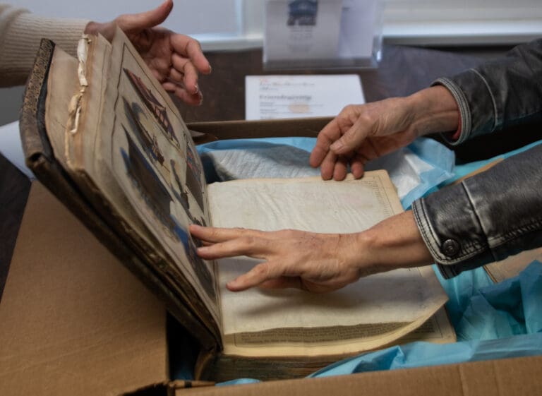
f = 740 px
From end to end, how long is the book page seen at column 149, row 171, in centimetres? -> 31.4cm
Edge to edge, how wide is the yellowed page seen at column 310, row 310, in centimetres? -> 25.3cm
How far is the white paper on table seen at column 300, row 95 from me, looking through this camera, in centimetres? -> 128.9cm
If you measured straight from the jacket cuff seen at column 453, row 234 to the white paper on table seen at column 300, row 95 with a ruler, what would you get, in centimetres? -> 58.7cm
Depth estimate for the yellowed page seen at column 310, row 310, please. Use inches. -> 32.4in
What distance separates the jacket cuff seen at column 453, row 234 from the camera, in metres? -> 0.761m
